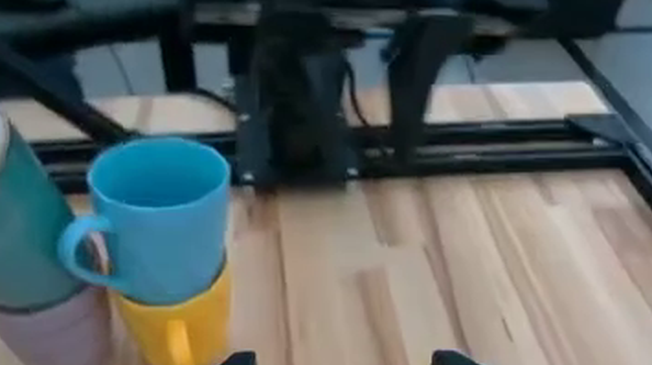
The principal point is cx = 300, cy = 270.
Q: Using the camera axes x right, y down, z forward, what are the x, y, z coordinates of the yellow handle in mm?
A: (-77, 42, 399)
Q: Using the camera axes x right, y down, z forward, what are the x, y, z coordinates of the cup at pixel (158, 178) in mm?
A: (-92, -65, 417)
